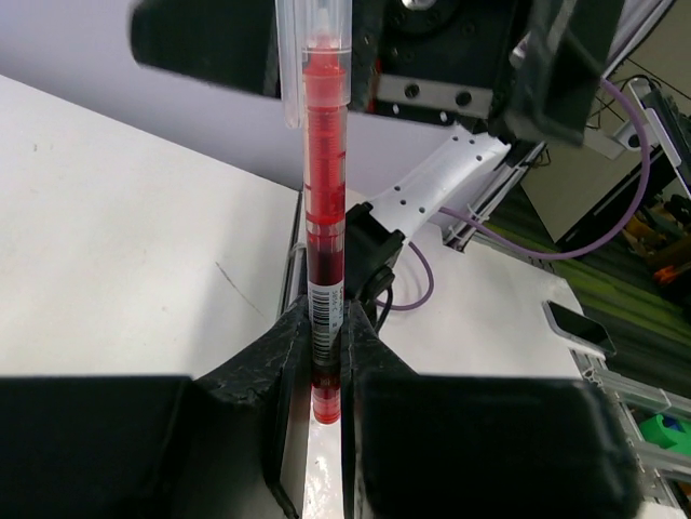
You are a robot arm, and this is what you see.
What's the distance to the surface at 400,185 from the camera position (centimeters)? about 45.8 cm
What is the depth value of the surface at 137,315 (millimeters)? about 422 mm
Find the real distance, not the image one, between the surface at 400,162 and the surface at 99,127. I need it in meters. about 0.456 m
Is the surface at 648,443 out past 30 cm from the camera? yes
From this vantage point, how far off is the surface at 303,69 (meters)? about 0.089 m
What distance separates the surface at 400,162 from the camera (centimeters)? about 71.8 cm
